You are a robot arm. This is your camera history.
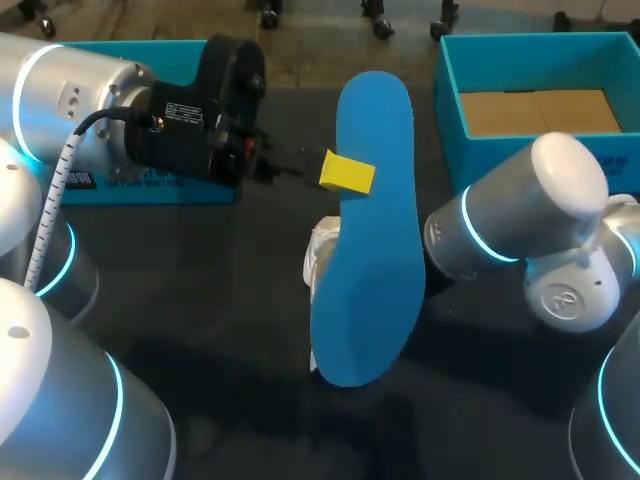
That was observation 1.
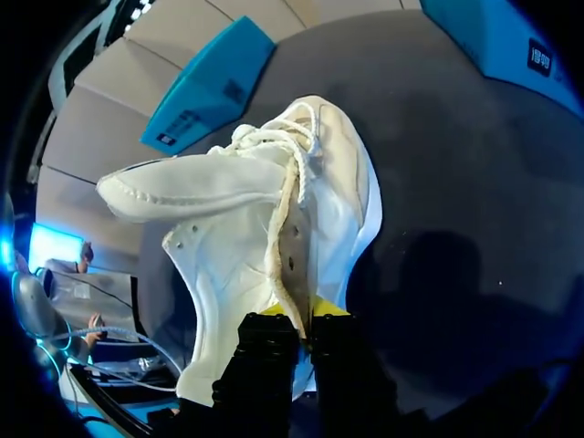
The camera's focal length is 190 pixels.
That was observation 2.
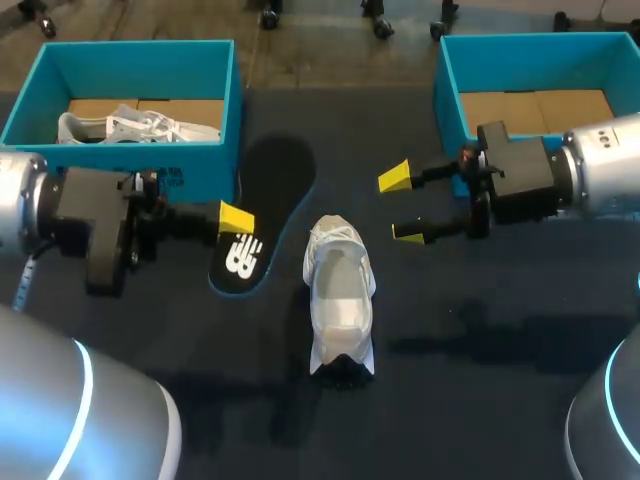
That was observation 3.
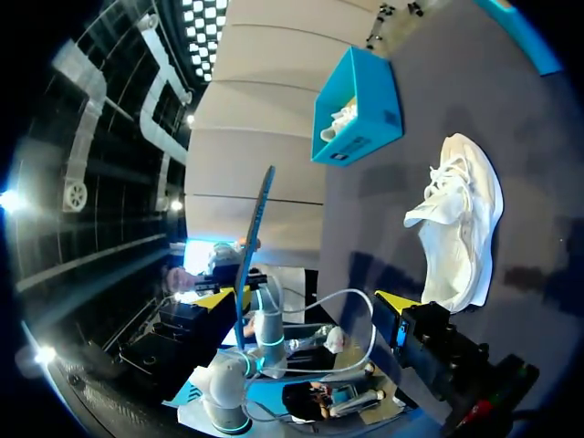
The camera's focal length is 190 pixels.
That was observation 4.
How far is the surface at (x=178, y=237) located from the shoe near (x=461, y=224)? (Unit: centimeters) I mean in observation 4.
618.4cm.
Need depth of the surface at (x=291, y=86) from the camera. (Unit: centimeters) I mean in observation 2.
25.9cm.
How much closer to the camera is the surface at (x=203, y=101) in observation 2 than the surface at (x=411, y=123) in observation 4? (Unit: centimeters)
11.3cm.
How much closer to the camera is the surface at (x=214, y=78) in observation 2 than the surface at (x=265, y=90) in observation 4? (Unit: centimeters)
150.7cm.
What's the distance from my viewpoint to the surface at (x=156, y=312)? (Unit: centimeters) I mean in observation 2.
38.3cm.
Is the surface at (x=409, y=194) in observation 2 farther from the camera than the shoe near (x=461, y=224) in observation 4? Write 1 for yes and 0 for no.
0
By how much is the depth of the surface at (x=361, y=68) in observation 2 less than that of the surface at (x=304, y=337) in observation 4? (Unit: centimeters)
205.9cm.
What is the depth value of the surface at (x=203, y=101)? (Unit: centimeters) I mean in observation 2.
26.1cm.
